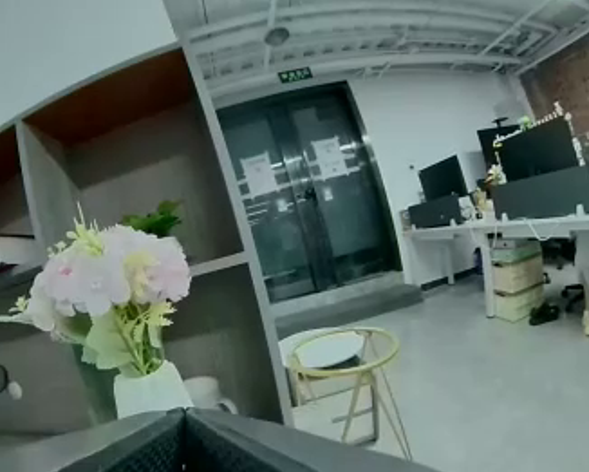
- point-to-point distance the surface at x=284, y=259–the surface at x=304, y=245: 0.9 ft
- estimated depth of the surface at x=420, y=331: 7.9 ft
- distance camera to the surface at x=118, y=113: 1.2 ft
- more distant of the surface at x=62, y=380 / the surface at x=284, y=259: The surface at x=284, y=259
